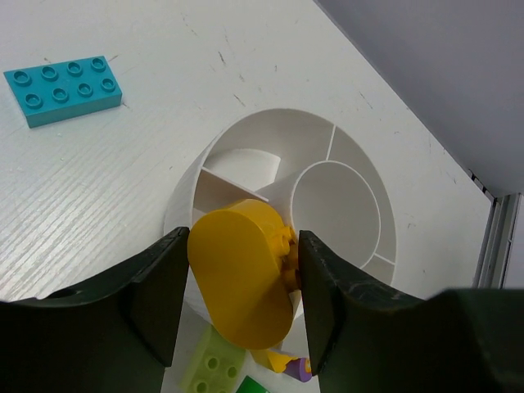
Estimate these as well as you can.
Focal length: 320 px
Operator: From the camera's view, is it untrue that the cyan lego at (63, 88) is not to the left of the orange lego at (237, 286)?
Robot: Yes.
Operator: Counting objects from the left edge of the photo, would the orange lego at (237, 286) be counted before the cyan lego at (63, 88)?
Robot: No.
